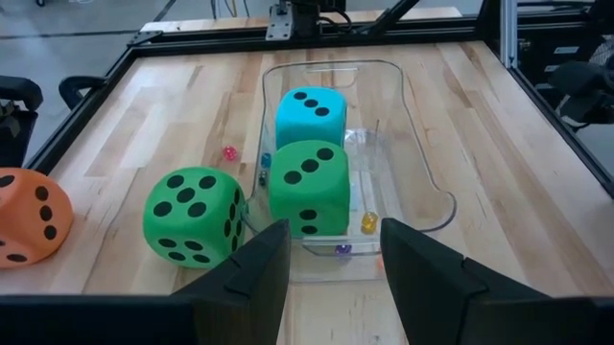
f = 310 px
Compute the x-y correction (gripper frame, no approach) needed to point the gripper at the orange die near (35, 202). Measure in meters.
It's 0.295 meters left and 0.080 meters down in the gripper's frame.

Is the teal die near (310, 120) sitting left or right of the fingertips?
I'm going with left.

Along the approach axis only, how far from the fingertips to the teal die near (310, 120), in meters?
0.255 meters.

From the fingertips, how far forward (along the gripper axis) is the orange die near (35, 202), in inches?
It's 7.5 inches.

